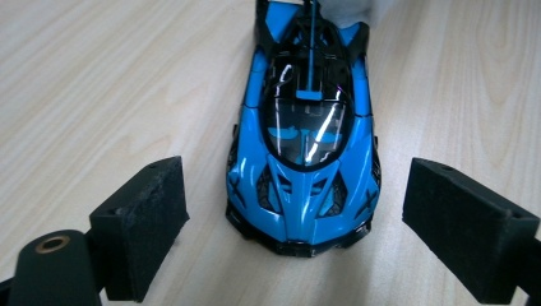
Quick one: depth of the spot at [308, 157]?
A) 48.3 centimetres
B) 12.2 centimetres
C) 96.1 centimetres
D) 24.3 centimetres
B
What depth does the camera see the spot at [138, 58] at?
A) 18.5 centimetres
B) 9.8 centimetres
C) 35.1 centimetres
A
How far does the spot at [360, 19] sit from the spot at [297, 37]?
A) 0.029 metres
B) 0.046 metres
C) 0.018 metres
B
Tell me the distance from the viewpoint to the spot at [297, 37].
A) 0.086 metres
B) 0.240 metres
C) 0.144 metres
C
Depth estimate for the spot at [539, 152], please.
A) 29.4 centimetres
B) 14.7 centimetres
B
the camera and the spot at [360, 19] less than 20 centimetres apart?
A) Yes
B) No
A
